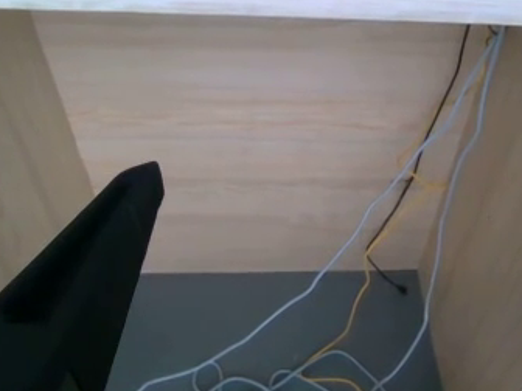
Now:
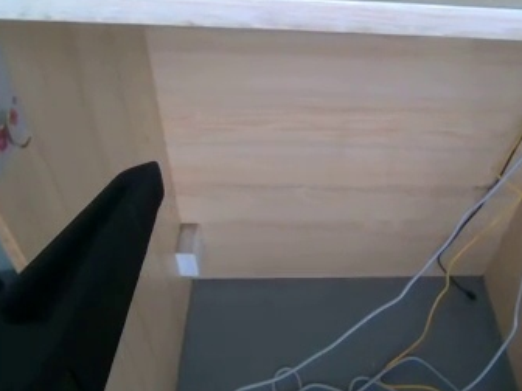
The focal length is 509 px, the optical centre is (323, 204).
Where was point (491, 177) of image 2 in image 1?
[406, 169]
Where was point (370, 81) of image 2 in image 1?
[266, 73]
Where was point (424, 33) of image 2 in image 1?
out of view
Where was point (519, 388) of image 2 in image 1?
[442, 381]
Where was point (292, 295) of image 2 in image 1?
[222, 289]
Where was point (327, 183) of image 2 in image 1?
[241, 176]
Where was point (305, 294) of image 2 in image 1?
[235, 287]
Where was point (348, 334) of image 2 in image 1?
[274, 327]
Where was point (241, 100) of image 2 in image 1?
[140, 92]
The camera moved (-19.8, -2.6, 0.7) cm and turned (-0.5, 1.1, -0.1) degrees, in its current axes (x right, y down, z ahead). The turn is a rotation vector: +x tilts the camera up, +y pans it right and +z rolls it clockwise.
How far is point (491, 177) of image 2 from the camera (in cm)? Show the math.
In image 1: (406, 169)
Lens distortion: small
With the camera's turn undone = (406, 169) rotated by (0.5, -1.1, 0.1) degrees = (396, 165)
Shift in x = 396 − 491 = -95 px
Pixels from centre = 396 − 323 = 73 px
Depth = (focal length × move right − pixels from centre × move ahead) / shift = (509 × (-19.8) − 73 × 0.7) / (-95) = (-10078.2 − 51.1) / (-95) = -10129.3 / (-95) = 106.6 cm
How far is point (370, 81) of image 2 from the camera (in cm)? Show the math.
In image 1: (266, 73)
Lens distortion: small
With the camera's turn undone = (266, 73) rotated by (0.5, -1.1, 0.1) degrees = (256, 68)
Shift in x = 256 − 370 = -114 px
Pixels from centre = 256 − 323 = -67 px
Depth = (focal length × move right − pixels from centre × move ahead) / shift = (509 × (-19.8) − (-67) × 0.7) / (-114) = (-10078.2 − (-46.9)) / (-114) = -10031.3 / (-114) = 88.0 cm
